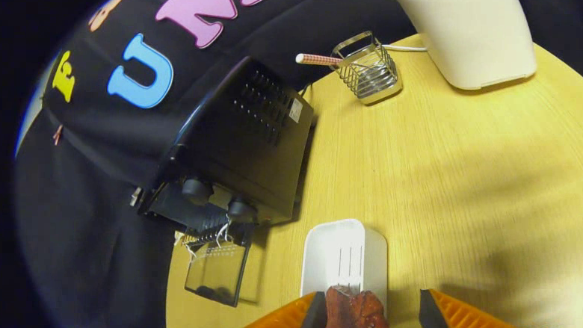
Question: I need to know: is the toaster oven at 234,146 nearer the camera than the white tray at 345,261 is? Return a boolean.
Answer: false

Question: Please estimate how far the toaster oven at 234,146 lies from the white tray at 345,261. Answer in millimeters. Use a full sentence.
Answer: The segment joining the toaster oven at 234,146 and the white tray at 345,261 has a length of 199 millimeters.

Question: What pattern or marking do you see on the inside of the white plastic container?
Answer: Thin parallel slots or lines

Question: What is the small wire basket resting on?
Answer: The small wire basket is resting on the wooden table.

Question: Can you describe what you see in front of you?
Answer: A black toaster oven with its door open stands on a light wooden table, with a white plastic container near my gripper. Further back are a small wire basket and part of a large white object. A black cloth with colorful letters hangs behind the table.

